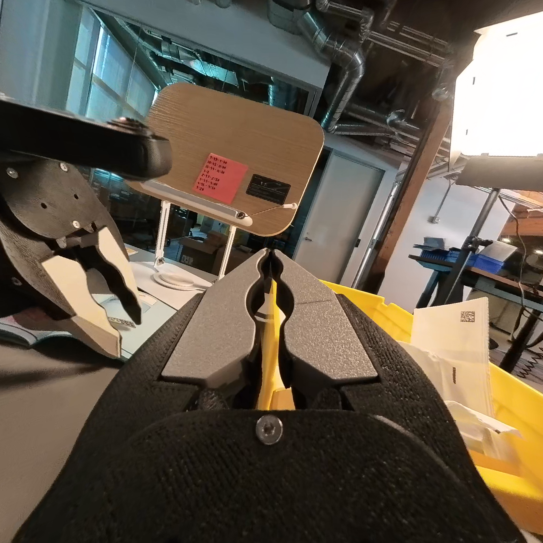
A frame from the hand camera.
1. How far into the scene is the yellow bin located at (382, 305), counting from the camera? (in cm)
40.3 centimeters
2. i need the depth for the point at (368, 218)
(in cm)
393.0 centimeters
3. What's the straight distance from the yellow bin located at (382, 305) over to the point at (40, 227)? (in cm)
43.7 centimeters
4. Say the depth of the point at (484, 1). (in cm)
186.8 centimeters
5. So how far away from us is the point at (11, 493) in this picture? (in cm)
11.1 centimeters
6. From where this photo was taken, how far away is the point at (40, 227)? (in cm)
14.1 centimeters
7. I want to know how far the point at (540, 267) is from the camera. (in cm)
456.0 centimeters
